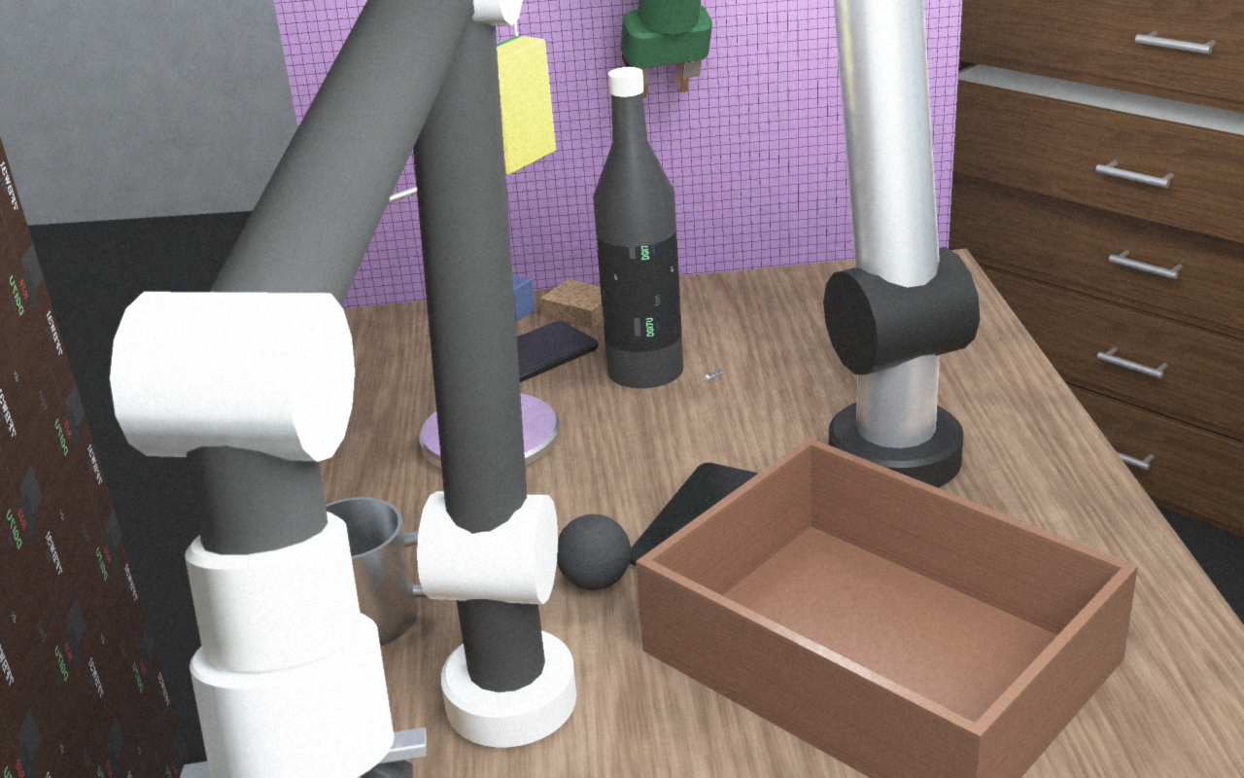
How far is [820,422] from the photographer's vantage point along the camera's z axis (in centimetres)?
126.1

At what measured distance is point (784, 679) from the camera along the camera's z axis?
2.963 feet

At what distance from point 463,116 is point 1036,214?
153.9 centimetres

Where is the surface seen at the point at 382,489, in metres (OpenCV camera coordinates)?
(-0.211, 0.089, 1.213)

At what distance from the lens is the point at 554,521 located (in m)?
0.915

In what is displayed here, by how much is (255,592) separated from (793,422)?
0.767 meters

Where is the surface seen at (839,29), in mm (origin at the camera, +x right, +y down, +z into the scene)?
(164, -271, 1040)

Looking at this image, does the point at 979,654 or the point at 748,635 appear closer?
the point at 748,635

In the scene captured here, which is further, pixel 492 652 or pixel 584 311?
pixel 584 311

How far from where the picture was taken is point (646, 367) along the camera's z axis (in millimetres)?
1324

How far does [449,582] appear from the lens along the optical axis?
0.873 meters

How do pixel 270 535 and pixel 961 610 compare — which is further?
pixel 961 610

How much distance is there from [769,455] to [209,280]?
2.275m

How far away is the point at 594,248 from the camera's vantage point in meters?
1.636

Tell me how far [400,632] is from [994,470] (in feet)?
1.695

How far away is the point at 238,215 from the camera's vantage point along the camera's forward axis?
3.533 meters

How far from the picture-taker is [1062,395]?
4.178 ft

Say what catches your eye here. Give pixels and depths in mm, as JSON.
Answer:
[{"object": "ball", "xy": [593, 551], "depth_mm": 1035}, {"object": "box", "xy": [573, 303], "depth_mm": 1457}]
